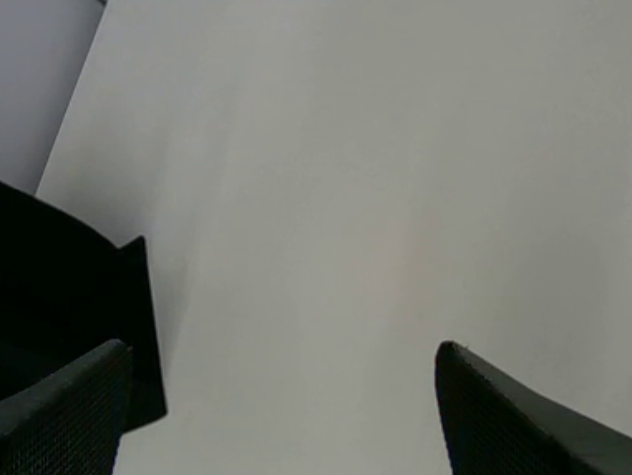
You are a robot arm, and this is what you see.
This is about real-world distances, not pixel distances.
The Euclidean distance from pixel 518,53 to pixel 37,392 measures 53.9 cm.
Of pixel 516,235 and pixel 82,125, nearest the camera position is pixel 516,235.
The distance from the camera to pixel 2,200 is 58.2 cm.
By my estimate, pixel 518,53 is 56.5 cm from the camera.
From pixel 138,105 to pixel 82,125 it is 10.6 cm.
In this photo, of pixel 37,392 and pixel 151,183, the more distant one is pixel 151,183.
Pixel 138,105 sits 81.9 cm from the camera.
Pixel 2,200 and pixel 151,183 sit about 20.2 cm from each other.
